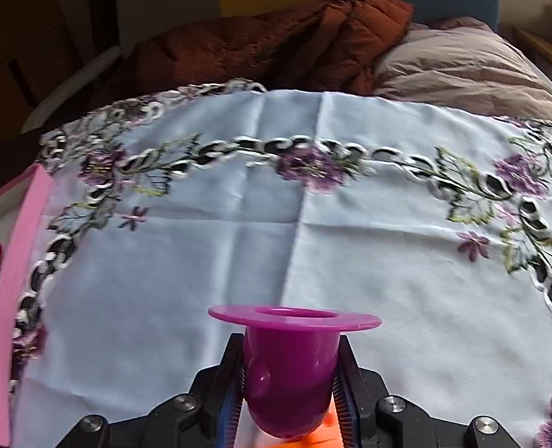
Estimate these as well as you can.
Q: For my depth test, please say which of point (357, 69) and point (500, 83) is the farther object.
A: point (357, 69)
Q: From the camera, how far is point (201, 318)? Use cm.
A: 18.4 centimetres
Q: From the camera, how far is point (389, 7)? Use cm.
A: 50.0 centimetres
